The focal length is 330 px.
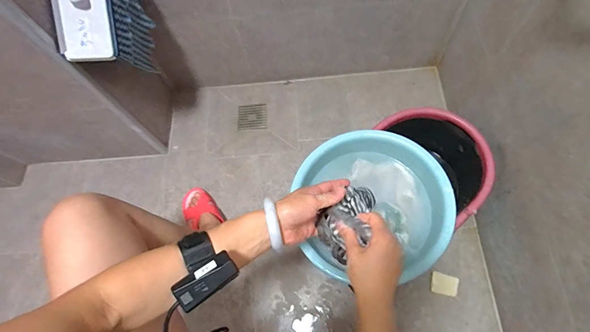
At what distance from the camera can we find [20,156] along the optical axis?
0.985m

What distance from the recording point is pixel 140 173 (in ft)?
3.402

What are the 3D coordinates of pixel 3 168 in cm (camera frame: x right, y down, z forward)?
(-86.3, 0.8, 98.3)

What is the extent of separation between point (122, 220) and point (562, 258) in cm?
74.1

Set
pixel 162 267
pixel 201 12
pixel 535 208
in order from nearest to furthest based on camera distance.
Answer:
pixel 162 267, pixel 535 208, pixel 201 12

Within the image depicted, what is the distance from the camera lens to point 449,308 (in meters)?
0.816

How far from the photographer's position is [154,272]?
37.4 cm

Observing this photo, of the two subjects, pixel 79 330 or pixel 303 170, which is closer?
pixel 79 330

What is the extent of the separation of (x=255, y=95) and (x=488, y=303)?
2.932 ft

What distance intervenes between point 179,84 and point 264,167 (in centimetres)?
40.4

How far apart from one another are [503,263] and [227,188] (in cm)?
73.5

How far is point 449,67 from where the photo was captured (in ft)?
3.195

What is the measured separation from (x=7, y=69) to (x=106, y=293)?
2.017 feet

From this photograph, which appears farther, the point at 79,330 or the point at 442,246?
the point at 442,246

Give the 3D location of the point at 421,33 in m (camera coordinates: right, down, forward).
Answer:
(0.363, -0.380, 0.953)

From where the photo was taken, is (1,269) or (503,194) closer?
(503,194)

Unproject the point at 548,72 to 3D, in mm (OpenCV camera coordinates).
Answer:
(433, -159, 568)

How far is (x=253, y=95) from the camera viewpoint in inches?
44.59

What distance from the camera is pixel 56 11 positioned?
642 mm

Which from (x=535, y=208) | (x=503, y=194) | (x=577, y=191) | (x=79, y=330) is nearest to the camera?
(x=79, y=330)

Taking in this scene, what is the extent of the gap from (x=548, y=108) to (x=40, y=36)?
94.1 centimetres

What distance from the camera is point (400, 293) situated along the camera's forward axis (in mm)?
831

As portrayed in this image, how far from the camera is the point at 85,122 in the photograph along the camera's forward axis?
87.6cm
